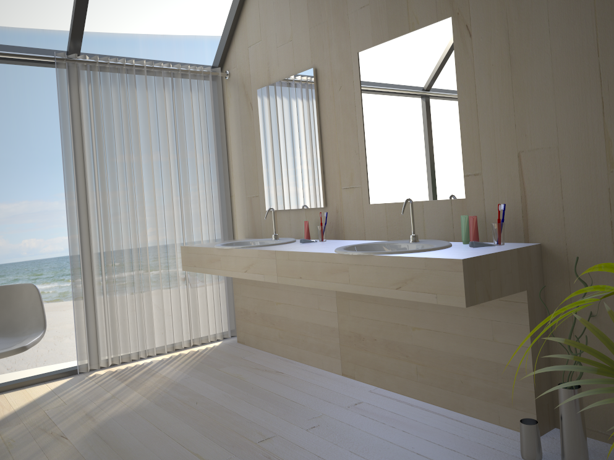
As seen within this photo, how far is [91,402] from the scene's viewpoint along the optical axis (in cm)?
310

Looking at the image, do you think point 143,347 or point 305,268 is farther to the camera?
point 143,347

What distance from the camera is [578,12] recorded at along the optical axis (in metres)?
2.07

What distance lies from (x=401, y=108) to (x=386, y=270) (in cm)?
99

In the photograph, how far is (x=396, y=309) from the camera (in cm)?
282

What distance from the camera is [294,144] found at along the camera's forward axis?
3566 millimetres

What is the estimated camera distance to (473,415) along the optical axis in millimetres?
2500

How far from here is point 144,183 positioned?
3854 mm

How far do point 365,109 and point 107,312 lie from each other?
2174 millimetres

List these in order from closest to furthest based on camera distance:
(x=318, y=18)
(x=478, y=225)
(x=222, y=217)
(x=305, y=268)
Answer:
(x=478, y=225)
(x=305, y=268)
(x=318, y=18)
(x=222, y=217)

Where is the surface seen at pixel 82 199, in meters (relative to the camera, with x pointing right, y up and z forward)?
(-1.47, 0.20, 3.58)

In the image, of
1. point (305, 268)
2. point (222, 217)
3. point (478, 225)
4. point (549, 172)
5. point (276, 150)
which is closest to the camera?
point (549, 172)

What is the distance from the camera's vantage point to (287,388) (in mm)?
3086

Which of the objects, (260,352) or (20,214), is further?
(20,214)

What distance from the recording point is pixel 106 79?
3.66 meters

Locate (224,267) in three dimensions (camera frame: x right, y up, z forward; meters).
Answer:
(-0.51, -0.23, 3.41)

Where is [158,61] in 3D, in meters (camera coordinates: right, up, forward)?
(-1.11, 1.26, 4.02)

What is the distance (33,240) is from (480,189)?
12.4 meters

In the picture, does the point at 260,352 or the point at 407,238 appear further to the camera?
the point at 260,352

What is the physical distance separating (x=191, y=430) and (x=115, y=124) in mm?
2140

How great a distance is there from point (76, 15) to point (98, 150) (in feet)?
2.85

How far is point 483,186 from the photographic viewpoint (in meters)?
2.49

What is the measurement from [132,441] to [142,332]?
134 centimetres
